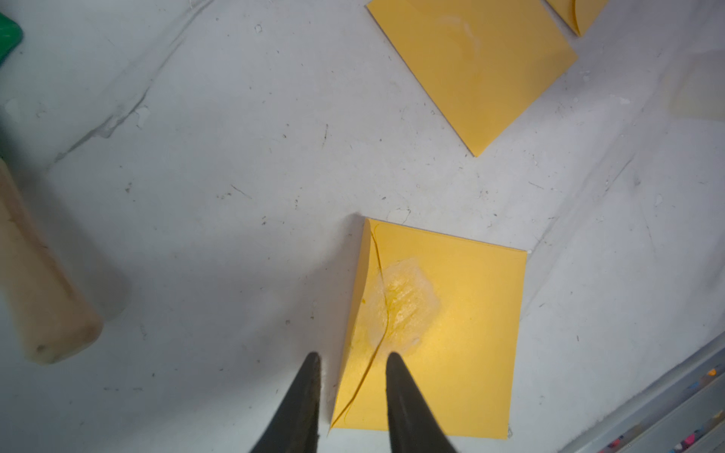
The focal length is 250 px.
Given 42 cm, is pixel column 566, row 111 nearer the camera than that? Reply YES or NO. YES.
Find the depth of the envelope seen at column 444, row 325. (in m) 0.152 m.
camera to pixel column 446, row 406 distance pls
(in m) I'd say 0.151 m.
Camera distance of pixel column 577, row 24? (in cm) That's 18.0 cm.
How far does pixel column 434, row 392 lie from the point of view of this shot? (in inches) Roughly 5.9 in.
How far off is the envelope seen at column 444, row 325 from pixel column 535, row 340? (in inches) I get 2.6 in.
